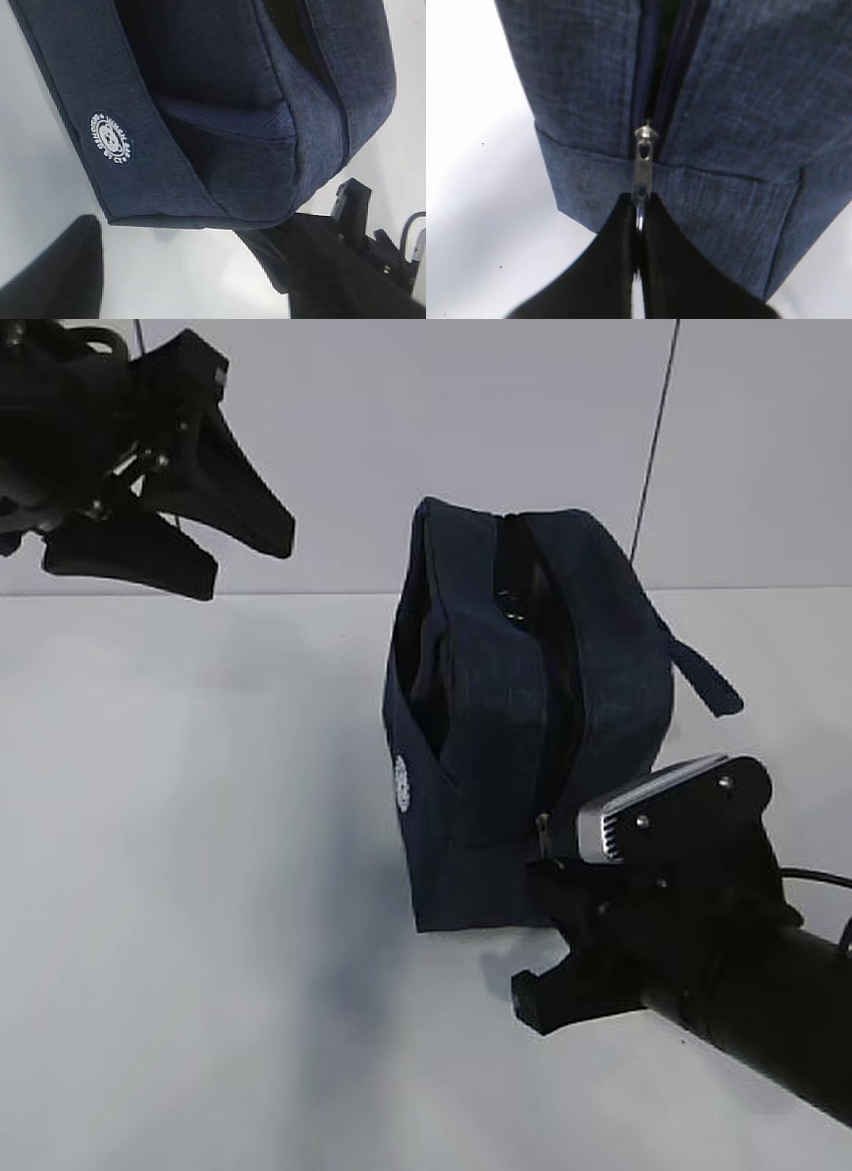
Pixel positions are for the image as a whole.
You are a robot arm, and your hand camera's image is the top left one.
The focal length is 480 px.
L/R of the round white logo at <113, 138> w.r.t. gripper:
Left
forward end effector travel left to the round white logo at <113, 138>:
137 millimeters
